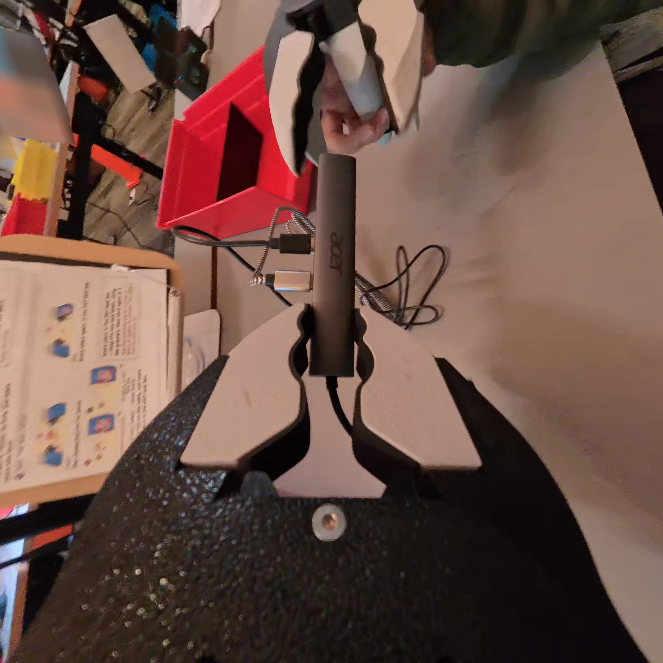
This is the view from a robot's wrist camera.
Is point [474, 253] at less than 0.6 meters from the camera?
yes
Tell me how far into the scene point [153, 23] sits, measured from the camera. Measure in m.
2.426 meters
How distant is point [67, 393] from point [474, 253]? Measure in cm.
51.6 centimeters
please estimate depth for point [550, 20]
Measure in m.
0.218 meters
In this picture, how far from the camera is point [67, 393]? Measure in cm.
35.6 centimeters
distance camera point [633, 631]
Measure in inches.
7.6 inches
